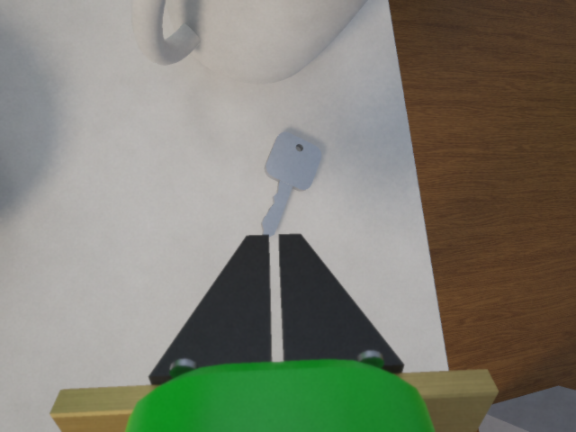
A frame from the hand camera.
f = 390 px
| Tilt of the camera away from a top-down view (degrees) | 20° |
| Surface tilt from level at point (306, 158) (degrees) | 0° |
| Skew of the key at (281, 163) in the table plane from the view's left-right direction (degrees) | 69° |
